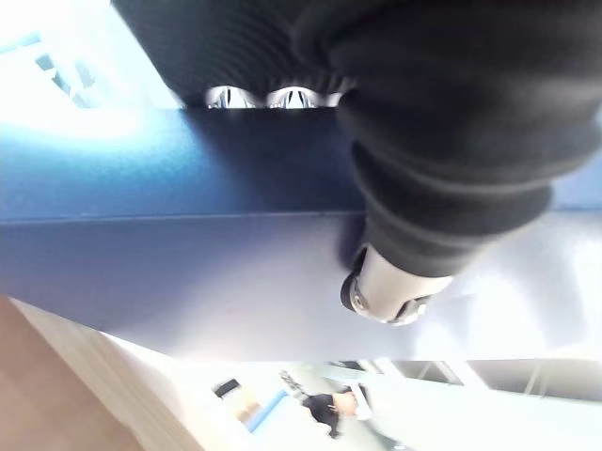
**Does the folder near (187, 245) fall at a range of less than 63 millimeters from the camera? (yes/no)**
No

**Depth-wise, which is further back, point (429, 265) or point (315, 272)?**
point (315, 272)

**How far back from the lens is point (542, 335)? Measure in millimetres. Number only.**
167

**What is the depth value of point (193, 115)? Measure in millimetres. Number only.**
93

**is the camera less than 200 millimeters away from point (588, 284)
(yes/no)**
Yes

